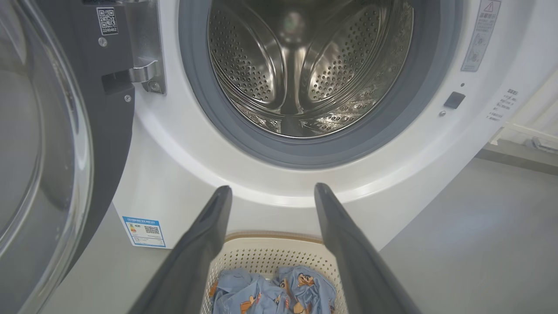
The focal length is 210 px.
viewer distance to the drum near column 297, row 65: 56 centimeters.
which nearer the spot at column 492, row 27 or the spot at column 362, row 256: The spot at column 362, row 256.
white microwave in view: No.
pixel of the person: Not in this picture.
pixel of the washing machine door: column 109, row 152
